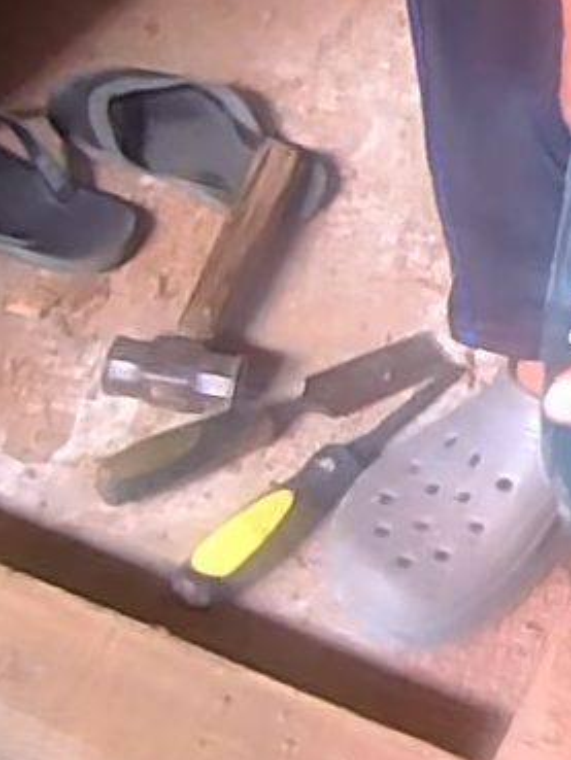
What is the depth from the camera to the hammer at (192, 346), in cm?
88.0
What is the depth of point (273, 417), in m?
0.79
